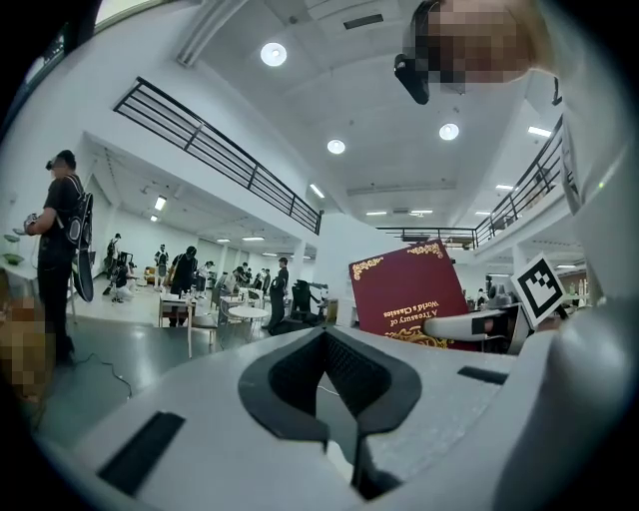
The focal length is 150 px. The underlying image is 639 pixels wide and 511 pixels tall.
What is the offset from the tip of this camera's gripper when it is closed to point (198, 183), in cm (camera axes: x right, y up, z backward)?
(-203.8, 124.3, -187.4)

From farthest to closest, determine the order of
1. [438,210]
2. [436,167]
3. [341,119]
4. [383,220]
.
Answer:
[383,220]
[438,210]
[436,167]
[341,119]

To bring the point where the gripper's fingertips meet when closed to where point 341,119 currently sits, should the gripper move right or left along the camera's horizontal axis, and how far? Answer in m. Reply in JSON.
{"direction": "right", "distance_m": 0.662}

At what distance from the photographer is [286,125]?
3.504 m

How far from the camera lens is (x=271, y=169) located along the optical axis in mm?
3629

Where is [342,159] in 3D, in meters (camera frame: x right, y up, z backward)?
(0.903, 3.713, -5.289)

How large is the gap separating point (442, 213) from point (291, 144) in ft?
27.097

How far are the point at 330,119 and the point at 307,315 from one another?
539.4cm

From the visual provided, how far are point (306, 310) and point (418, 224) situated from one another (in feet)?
28.685

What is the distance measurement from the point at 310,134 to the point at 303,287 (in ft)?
16.382

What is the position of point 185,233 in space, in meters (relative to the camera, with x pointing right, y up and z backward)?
(-5.648, 0.890, -5.081)

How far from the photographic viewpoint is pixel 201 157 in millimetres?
2082

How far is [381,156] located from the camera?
15.571 ft

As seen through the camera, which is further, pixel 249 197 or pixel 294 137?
pixel 294 137

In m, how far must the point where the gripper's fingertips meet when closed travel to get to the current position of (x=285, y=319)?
1.897

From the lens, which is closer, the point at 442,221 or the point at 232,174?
the point at 232,174

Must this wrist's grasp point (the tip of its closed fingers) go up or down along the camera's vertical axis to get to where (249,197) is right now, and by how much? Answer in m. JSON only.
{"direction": "up", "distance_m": 1.266}

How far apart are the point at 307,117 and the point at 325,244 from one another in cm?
420.1

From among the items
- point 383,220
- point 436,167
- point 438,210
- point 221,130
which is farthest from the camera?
point 383,220

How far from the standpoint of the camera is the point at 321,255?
5130 mm

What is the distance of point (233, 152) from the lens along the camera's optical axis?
8.539 feet

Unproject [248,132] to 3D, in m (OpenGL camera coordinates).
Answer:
(-1.720, 2.937, -2.842)

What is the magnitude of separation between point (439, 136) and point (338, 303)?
6070mm

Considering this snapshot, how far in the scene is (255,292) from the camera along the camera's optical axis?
202.75 inches

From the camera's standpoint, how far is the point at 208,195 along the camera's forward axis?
2.241 m

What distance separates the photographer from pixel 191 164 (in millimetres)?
1819
